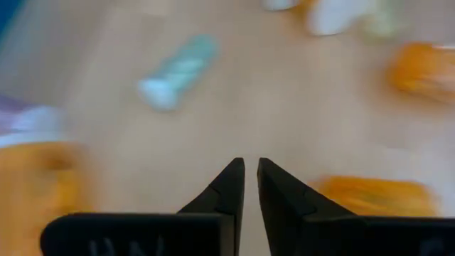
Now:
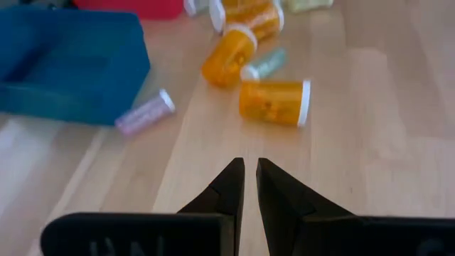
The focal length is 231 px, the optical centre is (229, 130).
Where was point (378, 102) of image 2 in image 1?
[337, 89]
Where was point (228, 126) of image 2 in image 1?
[132, 105]
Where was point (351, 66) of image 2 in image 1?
[315, 33]
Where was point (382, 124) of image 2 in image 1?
[334, 122]
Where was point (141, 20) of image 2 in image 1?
out of view
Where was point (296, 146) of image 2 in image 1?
[222, 143]
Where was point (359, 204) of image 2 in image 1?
hidden
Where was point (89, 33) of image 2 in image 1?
out of view
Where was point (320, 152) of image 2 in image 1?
[252, 155]
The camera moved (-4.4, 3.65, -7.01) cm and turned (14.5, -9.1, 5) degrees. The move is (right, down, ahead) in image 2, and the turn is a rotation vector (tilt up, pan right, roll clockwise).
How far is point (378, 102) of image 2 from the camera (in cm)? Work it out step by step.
In image 1: (337, 89)
Lens distortion: small
With the camera's turn undone = (337, 89) rotated by (-14.5, 9.1, -5) degrees = (381, 135)
Disparity in y = 135 - 102 = 33 px
Pixels from centre = 135 - 130 = 5 px
Depth = (focal length * move down - pixels from centre * move ahead) / disparity = (231 * 3.65 - 5 * (-7.01)) / 33 = (843.15 - (-35.05)) / 33 = 878.2 / 33 = 26.6 cm
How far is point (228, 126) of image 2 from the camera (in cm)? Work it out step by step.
In image 1: (132, 105)
Lens distortion: small
With the camera's turn undone = (132, 105) rotated by (-14.5, 9.1, -5) degrees = (173, 170)
Disparity in x = 173 - 228 = -55 px
Pixels from centre = 173 - 229 = -56 px
Depth = (focal length * move right - pixels from centre * move ahead) / disparity = (231 * (-4.4) - (-56) * (-7.01)) / (-55) = (-1016.4 - 392.56) / (-55) = -1408.96 / (-55) = 25.6 cm
